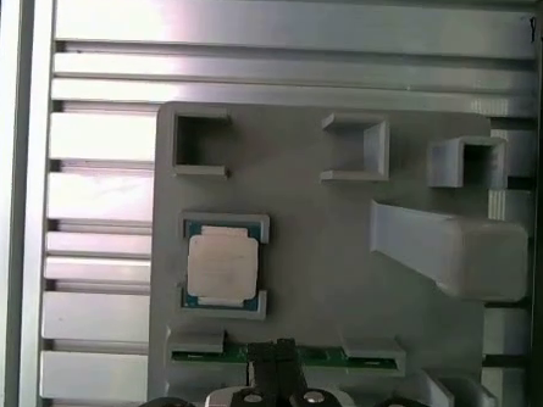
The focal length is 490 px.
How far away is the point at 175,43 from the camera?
31.4cm

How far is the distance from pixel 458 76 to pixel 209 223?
0.630ft

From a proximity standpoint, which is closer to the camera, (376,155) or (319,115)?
(376,155)

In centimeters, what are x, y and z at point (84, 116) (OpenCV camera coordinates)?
(-12.4, -5.8, 31.3)

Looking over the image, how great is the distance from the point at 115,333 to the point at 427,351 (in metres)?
0.205

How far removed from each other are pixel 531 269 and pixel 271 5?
0.242m

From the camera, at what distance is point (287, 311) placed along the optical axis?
0.320m

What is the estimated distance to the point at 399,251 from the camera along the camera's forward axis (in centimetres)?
27.0

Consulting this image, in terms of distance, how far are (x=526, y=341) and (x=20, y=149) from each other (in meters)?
0.362

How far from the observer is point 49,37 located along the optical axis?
0.308 meters

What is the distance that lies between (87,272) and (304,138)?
169 mm

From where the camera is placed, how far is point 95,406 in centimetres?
32.4

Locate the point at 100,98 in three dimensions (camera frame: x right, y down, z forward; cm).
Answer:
(-11.4, -7.0, 31.3)

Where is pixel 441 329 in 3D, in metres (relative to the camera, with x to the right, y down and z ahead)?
(0.110, 0.082, 0.326)

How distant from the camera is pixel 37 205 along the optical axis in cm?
31.4

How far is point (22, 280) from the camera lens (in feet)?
1.036

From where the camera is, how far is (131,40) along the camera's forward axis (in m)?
0.312

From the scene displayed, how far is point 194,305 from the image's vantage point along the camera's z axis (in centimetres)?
30.5

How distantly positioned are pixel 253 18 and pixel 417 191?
0.157m

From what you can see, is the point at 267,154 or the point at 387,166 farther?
the point at 267,154

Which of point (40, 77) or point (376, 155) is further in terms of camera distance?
point (40, 77)
